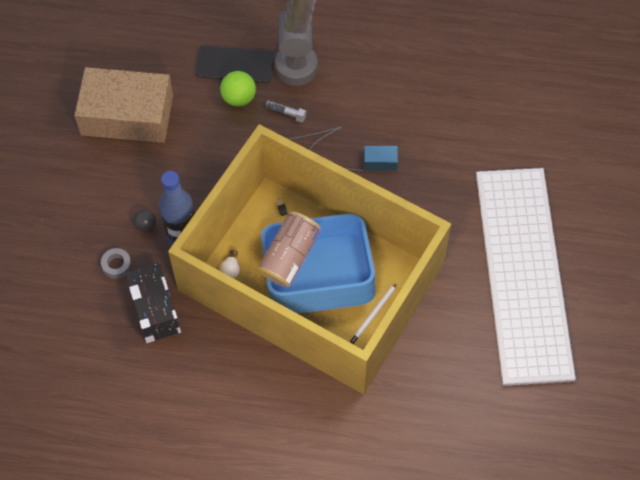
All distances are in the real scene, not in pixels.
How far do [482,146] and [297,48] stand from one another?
16.14 inches

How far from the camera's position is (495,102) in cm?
265.8

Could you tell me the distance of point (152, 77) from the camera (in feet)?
8.524

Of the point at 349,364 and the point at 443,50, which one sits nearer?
the point at 349,364

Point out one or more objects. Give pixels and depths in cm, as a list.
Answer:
- bin [328, 267]: 246.4 cm
- ball [237, 88]: 259.9 cm

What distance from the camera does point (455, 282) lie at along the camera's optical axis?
8.157 feet

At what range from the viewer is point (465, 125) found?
2635mm

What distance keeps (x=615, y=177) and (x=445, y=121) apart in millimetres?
348

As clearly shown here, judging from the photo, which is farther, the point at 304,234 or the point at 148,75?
the point at 148,75

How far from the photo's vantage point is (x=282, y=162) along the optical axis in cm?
248.6

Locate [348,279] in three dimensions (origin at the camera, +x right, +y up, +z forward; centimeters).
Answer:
(5.2, -7.2, 244.0)

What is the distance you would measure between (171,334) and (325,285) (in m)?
0.296

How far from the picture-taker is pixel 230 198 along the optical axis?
2452 millimetres

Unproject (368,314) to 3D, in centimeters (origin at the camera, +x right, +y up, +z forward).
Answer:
(8.9, -13.7, 245.6)

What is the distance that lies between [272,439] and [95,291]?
0.441m

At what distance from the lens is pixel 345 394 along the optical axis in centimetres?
239.1

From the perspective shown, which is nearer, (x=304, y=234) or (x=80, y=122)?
(x=304, y=234)

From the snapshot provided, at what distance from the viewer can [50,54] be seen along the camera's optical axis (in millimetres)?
2713
